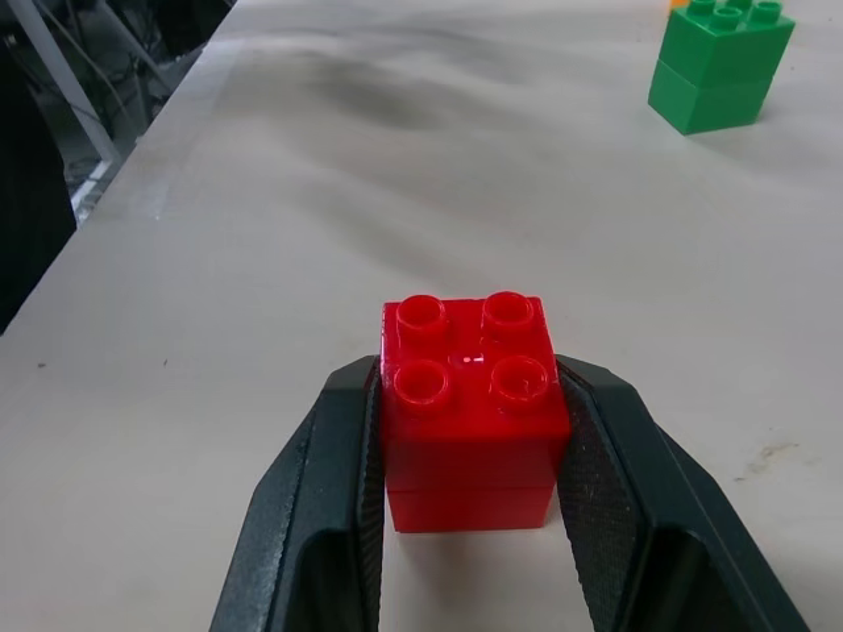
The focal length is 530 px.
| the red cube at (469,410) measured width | 2.8 centimeters |
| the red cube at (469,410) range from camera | 8.0 centimeters |
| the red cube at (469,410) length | 4.4 centimeters |
